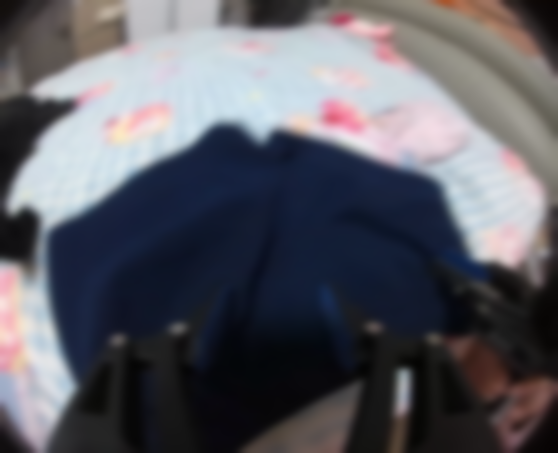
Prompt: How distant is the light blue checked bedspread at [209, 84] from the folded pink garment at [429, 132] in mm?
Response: approx. 417 millimeters

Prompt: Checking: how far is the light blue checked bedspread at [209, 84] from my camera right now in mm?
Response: approx. 319 millimeters

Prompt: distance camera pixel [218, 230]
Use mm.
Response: approx. 149 millimeters

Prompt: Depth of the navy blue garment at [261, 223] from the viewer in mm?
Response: approx. 158 millimeters

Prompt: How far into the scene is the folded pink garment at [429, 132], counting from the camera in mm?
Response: approx. 290 millimeters

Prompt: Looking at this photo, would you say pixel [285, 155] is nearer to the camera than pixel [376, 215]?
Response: no

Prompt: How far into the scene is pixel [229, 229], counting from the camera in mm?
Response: approx. 152 millimeters

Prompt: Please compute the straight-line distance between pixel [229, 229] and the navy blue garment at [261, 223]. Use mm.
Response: approx. 24 millimeters

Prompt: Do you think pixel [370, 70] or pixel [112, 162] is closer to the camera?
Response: pixel [112, 162]

